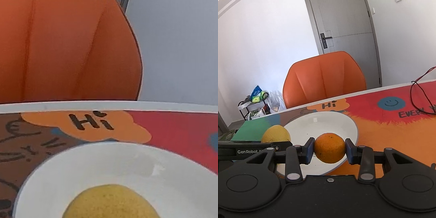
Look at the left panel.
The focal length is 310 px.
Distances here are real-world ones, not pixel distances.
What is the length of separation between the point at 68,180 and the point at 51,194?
0.90 inches

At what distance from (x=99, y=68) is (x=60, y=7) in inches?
6.28

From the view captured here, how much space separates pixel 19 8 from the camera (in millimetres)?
603

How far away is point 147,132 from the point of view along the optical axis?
408 millimetres

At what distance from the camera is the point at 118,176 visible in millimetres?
268

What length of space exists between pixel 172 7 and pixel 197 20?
0.214 metres

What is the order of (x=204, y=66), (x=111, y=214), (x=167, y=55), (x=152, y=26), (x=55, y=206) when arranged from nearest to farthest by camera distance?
(x=111, y=214) < (x=55, y=206) < (x=204, y=66) < (x=167, y=55) < (x=152, y=26)

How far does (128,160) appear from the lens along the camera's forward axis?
27.9cm

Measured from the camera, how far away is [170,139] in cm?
40.3

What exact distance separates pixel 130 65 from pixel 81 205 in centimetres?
52.9

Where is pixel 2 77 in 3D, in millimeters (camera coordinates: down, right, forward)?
(-74, -220, 610)

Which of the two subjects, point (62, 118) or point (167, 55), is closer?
point (62, 118)

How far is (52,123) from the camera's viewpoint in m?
0.376

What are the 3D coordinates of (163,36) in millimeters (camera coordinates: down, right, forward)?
(-387, 277, 1552)

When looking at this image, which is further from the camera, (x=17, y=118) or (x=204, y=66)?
(x=204, y=66)

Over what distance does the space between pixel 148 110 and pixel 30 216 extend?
0.315 metres

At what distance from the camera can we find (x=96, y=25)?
643 millimetres

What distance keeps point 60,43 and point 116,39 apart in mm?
116

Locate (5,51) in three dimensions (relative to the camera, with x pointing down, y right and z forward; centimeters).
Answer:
(-12.6, -21.1, 60.2)

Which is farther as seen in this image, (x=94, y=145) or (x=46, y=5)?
(x=46, y=5)

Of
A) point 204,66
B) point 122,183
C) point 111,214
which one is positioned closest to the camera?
point 111,214

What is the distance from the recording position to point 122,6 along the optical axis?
74.78 inches

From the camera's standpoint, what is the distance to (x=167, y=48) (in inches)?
59.84
